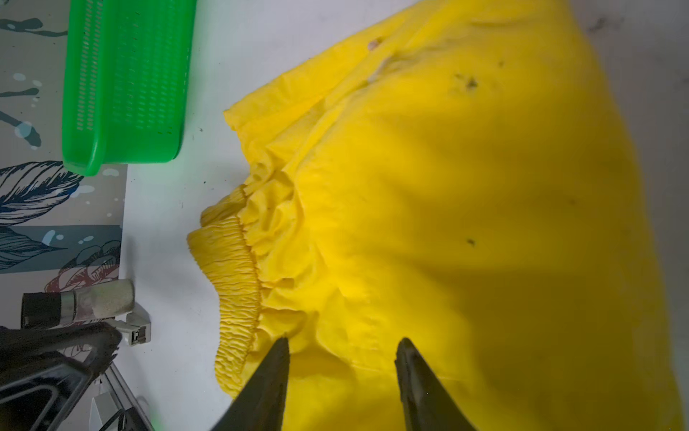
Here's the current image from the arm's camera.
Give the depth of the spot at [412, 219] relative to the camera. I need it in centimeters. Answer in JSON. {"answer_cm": 11.7}
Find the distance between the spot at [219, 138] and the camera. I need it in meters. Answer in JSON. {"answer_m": 0.309}
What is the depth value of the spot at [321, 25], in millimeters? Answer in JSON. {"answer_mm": 216}
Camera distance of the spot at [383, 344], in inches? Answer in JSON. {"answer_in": 5.2}
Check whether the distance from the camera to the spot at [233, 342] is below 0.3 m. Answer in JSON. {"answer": true}
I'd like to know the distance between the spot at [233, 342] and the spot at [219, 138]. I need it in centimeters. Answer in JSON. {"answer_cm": 22.9}
